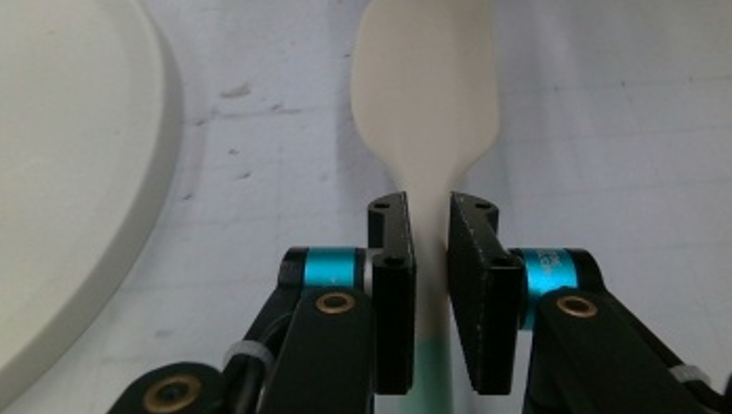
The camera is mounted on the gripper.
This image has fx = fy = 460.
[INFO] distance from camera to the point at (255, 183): 14.9cm
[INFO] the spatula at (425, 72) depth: 13.2cm
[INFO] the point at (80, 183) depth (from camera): 13.7cm
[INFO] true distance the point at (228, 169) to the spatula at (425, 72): 7.1cm
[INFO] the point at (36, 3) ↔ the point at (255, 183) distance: 11.4cm
